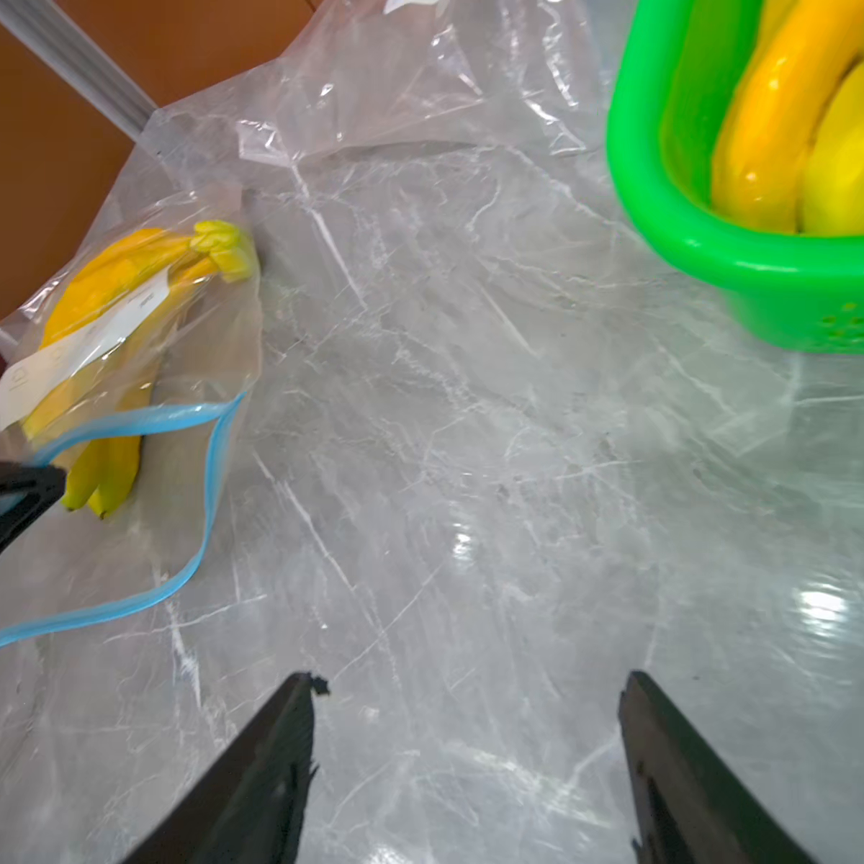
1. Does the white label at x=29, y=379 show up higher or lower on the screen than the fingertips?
Higher
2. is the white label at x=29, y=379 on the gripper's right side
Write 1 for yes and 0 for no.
0
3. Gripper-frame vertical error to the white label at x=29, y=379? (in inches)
Down by 1.5 in
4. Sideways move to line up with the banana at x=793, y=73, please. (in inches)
Right by 4.5 in
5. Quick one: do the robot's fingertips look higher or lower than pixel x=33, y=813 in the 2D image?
Higher
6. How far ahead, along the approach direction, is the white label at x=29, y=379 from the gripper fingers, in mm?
About 249 mm
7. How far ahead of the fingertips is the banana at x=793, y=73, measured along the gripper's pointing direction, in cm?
About 14.3 cm
